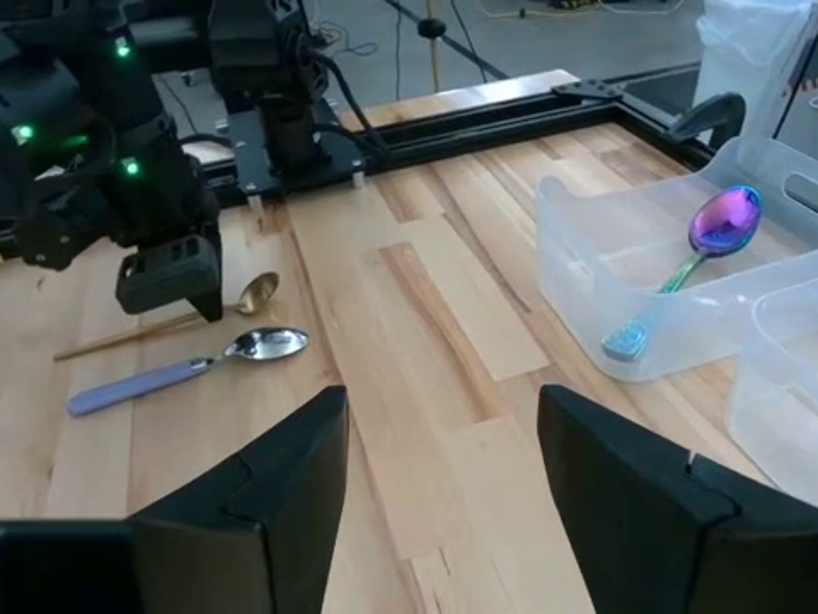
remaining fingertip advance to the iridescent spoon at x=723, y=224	30 centimetres
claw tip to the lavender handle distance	33 centimetres
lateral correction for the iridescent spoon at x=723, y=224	23 centimetres right
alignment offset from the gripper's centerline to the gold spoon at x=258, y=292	12 centimetres left; 8 centimetres down
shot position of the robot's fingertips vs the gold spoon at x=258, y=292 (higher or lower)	lower
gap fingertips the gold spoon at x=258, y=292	34 centimetres
